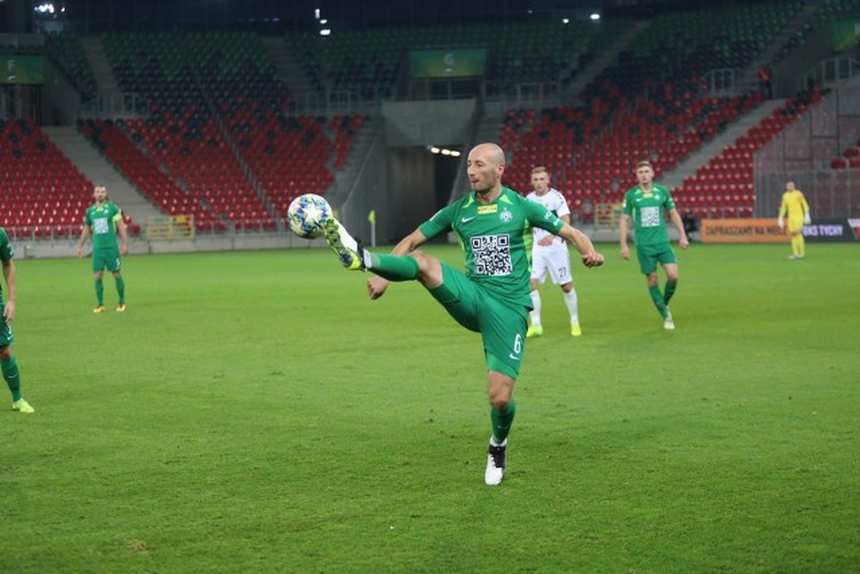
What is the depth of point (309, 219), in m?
7.05
